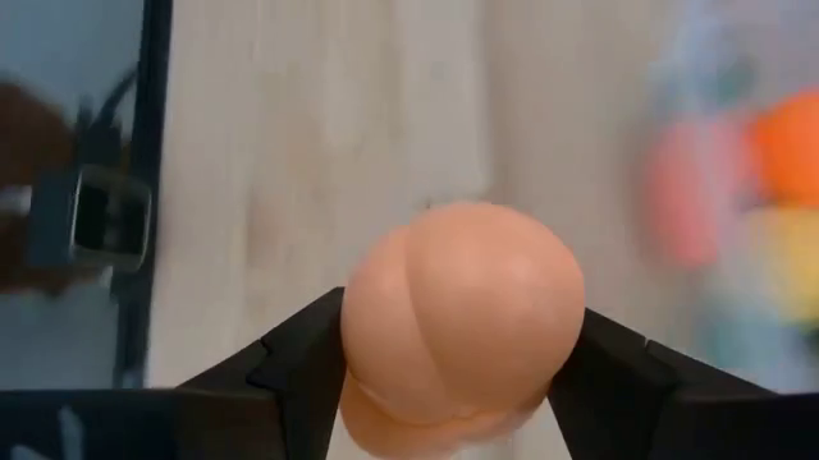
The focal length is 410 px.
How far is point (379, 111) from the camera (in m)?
0.236
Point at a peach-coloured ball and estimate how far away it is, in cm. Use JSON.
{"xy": [462, 307], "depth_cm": 8.2}
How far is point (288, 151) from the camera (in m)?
0.238
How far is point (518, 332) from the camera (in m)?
0.080
